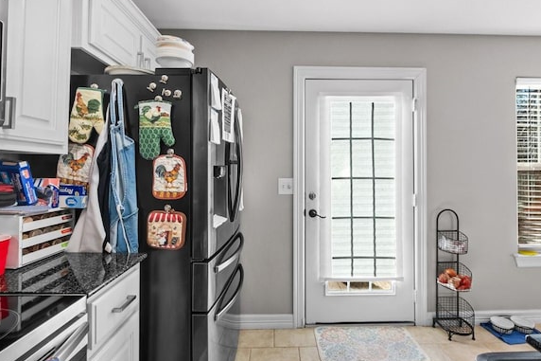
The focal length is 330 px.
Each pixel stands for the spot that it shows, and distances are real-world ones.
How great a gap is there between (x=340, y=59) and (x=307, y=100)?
0.45 metres

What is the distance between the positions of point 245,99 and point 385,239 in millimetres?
1638

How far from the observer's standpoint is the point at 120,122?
162 cm

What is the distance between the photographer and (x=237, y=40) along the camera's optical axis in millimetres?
2739

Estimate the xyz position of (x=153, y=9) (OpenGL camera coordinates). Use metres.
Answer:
(-0.84, 1.23, -2.40)

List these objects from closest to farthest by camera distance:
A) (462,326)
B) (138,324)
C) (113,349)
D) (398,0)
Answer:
1. (113,349)
2. (138,324)
3. (398,0)
4. (462,326)

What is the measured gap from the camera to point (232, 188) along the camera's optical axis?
207cm

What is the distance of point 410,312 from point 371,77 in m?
1.97

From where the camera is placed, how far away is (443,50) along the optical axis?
2.75m

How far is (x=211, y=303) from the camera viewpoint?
1700mm

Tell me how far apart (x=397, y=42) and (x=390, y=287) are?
2.06 metres

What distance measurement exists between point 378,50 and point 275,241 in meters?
1.80

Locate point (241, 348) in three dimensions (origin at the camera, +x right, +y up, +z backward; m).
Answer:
(-0.21, -1.21, -2.46)

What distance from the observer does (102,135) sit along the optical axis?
1.62 metres

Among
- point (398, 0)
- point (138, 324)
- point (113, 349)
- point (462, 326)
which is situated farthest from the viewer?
point (462, 326)

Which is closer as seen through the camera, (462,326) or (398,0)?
(398,0)

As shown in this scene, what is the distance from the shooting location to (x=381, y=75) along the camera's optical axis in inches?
107

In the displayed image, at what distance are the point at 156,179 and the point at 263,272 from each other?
56.6 inches

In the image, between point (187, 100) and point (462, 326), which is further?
point (462, 326)

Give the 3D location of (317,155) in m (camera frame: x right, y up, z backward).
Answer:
(0.39, 0.20, -2.74)

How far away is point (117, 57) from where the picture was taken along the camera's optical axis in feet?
6.36

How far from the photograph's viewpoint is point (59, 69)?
5.04 ft

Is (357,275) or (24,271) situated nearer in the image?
(24,271)
